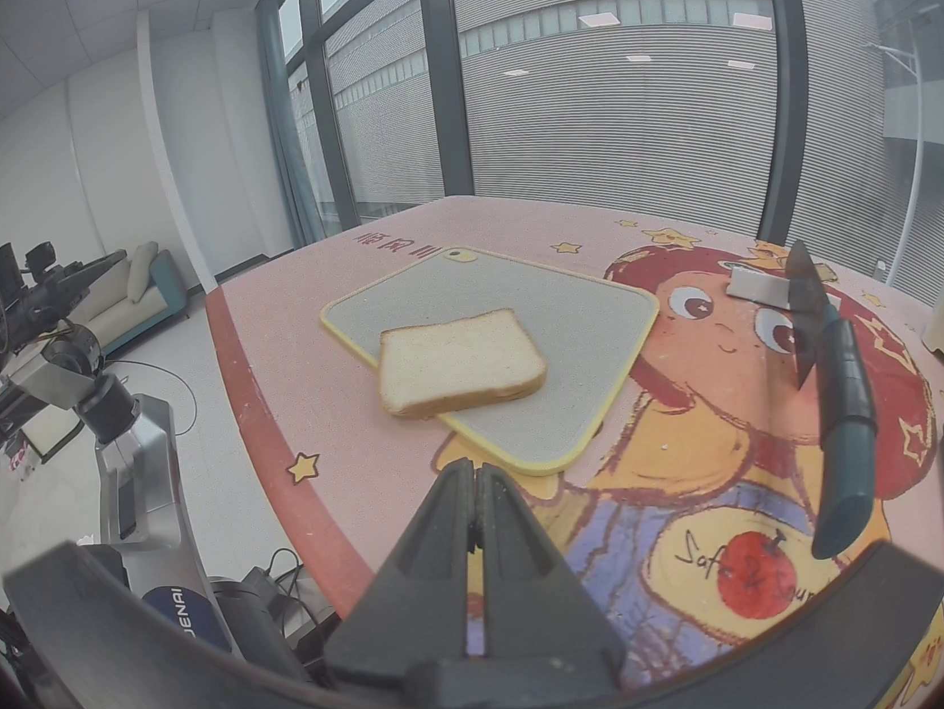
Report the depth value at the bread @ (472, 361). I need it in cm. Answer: about 17.9 cm
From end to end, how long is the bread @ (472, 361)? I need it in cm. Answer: about 9.9 cm
